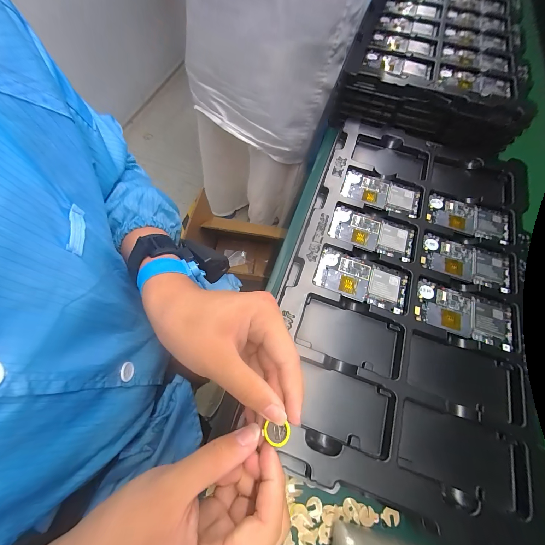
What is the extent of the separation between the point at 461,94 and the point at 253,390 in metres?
0.568

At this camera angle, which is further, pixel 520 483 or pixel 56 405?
pixel 520 483

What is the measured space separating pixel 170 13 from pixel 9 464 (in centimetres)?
123.6

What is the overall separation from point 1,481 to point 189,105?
141.8 cm

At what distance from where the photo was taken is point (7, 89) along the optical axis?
15.6 centimetres

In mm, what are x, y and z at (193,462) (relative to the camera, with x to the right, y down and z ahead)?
(-54, 130, 170)

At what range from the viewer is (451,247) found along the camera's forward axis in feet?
1.252

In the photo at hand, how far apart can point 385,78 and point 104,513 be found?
0.646m

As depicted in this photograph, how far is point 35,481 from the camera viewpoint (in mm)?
191

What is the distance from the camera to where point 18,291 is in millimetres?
161

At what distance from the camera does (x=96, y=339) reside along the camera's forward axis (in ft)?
0.733

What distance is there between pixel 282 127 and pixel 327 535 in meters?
0.753

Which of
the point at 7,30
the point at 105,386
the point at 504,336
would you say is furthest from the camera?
the point at 504,336

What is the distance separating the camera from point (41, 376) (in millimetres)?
181

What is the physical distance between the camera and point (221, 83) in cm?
60.0

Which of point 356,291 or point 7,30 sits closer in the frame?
point 7,30

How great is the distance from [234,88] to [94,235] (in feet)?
1.787

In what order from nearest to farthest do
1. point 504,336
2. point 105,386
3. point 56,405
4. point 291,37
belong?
point 56,405 < point 105,386 < point 504,336 < point 291,37

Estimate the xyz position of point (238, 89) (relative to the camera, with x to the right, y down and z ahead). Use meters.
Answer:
(-0.079, -0.430, 0.581)

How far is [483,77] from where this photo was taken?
462 millimetres

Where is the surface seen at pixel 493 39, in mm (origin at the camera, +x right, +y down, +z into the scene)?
(465, -489, 520)

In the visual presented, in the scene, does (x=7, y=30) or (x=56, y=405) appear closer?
(x=7, y=30)

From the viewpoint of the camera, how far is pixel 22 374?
0.169m
